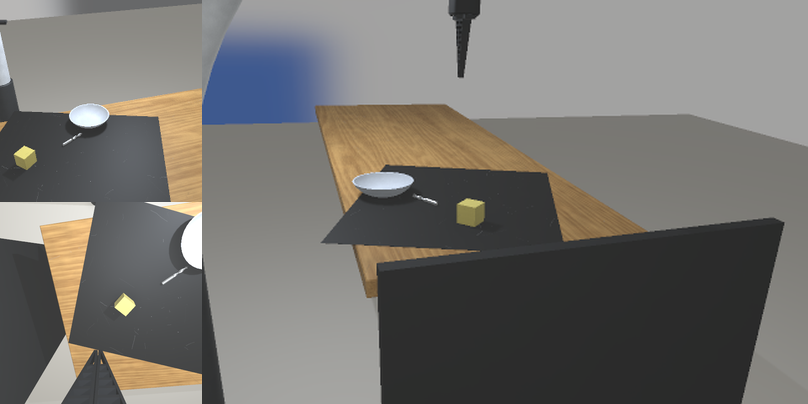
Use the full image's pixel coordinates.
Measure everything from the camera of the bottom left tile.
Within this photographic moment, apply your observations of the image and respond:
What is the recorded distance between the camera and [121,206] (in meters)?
0.34

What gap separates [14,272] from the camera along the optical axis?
566 mm

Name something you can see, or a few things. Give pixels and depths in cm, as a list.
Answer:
- block [124, 304]: 37.6 cm

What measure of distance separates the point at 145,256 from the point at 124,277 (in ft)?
0.24

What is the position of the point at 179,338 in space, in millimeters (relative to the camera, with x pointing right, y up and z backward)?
(231, -103, -433)

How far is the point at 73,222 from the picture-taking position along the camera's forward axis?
363 mm

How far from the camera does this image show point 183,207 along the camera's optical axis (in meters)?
0.33

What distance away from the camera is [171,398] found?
141.2cm

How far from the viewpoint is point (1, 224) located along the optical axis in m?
1.06

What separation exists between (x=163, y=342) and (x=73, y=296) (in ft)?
0.97

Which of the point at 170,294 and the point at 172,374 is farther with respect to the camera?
the point at 172,374

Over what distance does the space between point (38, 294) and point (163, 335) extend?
562mm

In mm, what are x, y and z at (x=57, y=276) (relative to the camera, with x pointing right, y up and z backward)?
(-114, 69, -407)

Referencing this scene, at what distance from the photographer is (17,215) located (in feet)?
3.40

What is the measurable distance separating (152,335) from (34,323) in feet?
1.58

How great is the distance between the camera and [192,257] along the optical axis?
13.98 inches
